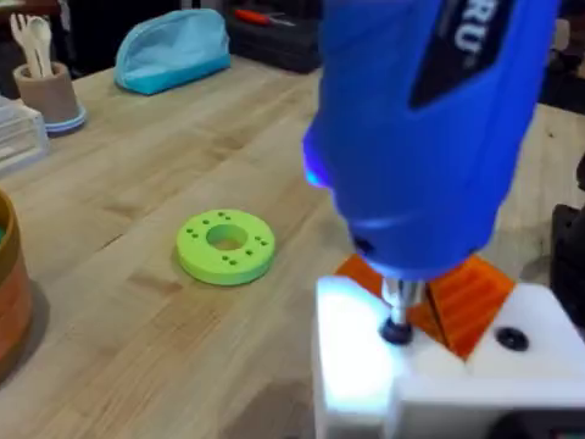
Question: What depth does the camera see pixel (74, 87) at? I need it in cm.
Answer: 66.6 centimeters.

Question: Estimate how far pixel (290, 95) lies from pixel (384, 157) in the physical scene. I need it in cm.
Answer: 65.5 centimeters.

Question: What distance is pixel (50, 203) from the camera at? I need it in cm.
Answer: 44.3 centimeters.

Question: Estimate how far from the lens pixel (555, 176) is. I need it in cm.
Answer: 62.0 centimeters.

